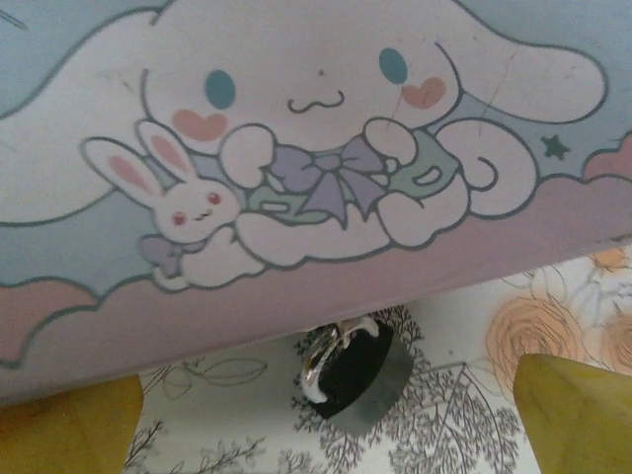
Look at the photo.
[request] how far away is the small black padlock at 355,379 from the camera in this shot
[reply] About 4.2in
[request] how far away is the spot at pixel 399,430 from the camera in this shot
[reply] About 5.2in
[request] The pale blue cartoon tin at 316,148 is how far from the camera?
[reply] About 2.8in
